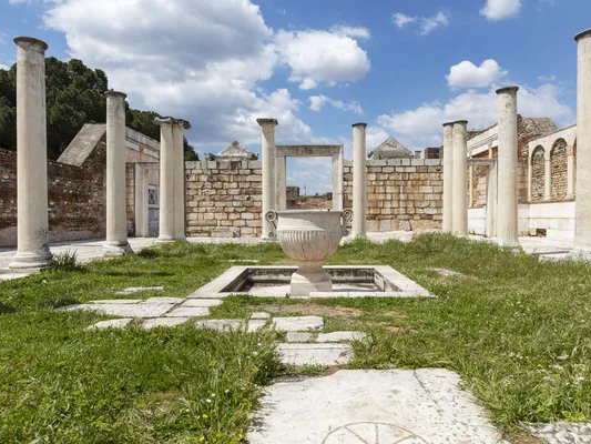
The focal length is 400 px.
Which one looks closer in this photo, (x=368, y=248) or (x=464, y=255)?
(x=464, y=255)

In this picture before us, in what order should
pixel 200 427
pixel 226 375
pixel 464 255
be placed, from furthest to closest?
pixel 464 255 → pixel 226 375 → pixel 200 427

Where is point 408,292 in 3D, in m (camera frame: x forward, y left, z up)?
(5.15, -1.48, -0.92)

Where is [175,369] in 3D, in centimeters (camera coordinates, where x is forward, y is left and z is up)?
(258, 77, -94)

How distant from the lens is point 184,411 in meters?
2.03

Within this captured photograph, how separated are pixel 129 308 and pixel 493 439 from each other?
3.92 meters

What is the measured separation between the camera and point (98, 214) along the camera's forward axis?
1776cm

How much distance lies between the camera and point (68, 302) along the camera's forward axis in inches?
192

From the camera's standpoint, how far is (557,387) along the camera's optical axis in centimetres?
209

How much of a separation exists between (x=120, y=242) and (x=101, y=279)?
381cm

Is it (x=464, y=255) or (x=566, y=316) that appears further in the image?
(x=464, y=255)

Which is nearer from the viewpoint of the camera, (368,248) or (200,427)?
(200,427)

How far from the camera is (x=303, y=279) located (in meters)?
5.96

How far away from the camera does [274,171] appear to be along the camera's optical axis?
13.7 meters

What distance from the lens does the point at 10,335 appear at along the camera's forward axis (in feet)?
11.0

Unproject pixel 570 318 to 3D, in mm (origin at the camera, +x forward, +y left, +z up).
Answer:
(3587, -2525, -880)

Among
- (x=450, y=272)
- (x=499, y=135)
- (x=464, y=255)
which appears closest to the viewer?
(x=450, y=272)

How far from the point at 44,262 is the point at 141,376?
19.5ft

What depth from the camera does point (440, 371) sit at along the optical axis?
2.64 metres

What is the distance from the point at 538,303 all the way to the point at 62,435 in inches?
168

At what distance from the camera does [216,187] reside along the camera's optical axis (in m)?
16.8

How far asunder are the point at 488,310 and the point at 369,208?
12.6 meters

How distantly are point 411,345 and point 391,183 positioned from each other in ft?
45.8
